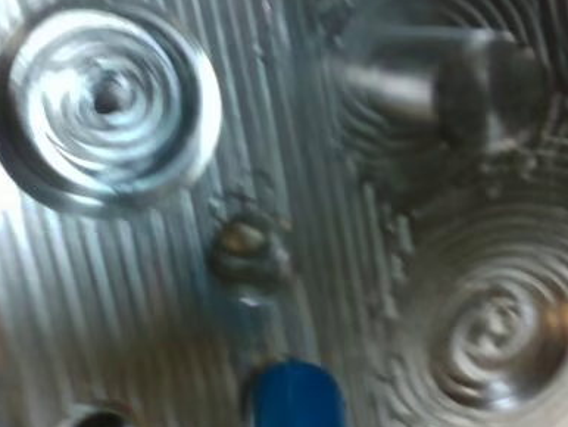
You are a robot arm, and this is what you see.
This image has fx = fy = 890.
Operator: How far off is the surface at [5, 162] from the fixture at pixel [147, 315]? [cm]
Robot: About 3.8 centimetres
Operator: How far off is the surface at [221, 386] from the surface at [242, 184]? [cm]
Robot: About 4.1 centimetres
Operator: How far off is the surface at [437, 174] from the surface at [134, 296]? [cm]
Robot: About 6.2 centimetres
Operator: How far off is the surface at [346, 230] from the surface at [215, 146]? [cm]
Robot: About 3.0 centimetres
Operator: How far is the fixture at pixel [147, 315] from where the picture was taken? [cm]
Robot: About 16.9 centimetres
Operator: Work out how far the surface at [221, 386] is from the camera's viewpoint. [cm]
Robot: About 17.5 centimetres
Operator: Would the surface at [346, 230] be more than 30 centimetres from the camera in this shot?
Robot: No
